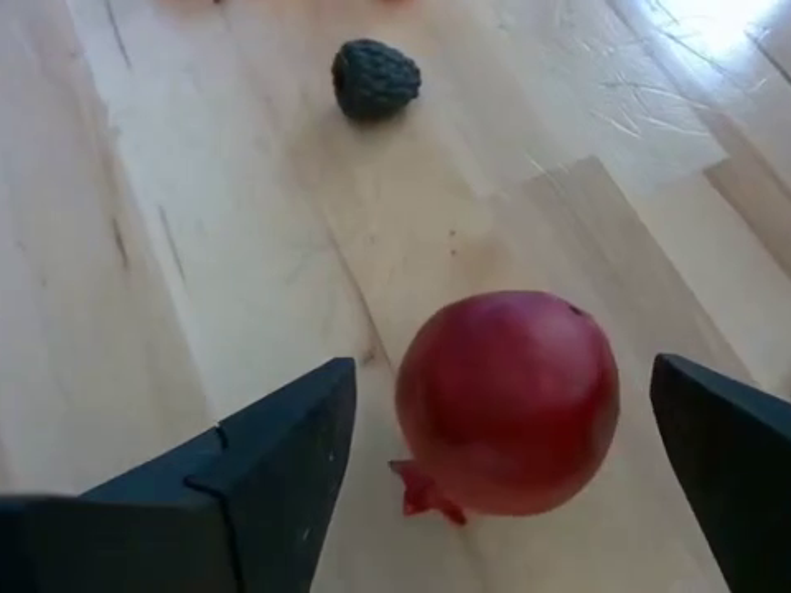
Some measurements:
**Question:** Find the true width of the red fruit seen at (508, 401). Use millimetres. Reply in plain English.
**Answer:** The estimated width of the red fruit seen at (508, 401) is 45 mm.

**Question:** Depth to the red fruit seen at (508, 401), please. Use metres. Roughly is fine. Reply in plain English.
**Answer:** The estimated depth of the red fruit seen at (508, 401) from the camera is 0.10 m.

